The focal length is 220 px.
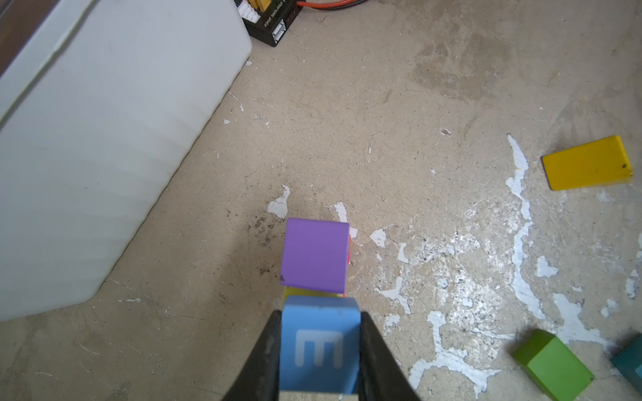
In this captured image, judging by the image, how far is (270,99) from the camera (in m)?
0.25

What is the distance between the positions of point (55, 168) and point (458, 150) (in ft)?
1.01

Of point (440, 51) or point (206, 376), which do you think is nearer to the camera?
point (206, 376)

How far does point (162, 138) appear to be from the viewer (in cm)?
20.5

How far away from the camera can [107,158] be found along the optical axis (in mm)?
173

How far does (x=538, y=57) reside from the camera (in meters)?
0.21

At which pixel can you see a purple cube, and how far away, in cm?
[314, 255], 10.2 cm

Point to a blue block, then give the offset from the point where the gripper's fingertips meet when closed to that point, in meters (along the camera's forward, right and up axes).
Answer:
(319, 343), offset (-0.011, 0.001, 0.001)

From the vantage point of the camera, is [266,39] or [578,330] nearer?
[578,330]

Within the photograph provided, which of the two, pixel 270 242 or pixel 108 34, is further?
pixel 270 242

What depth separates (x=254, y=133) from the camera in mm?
241

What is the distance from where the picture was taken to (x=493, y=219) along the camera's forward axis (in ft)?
0.62

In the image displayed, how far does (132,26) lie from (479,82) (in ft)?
0.94

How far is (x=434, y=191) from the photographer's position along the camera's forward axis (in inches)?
7.95

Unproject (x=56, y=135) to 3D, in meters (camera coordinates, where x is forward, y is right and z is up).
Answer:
(0.141, -0.165, 0.036)

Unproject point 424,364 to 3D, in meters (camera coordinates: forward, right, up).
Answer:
(0.177, 0.083, -0.122)

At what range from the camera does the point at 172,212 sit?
237 millimetres

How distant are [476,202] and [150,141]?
0.947ft

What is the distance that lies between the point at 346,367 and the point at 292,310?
0.090 feet
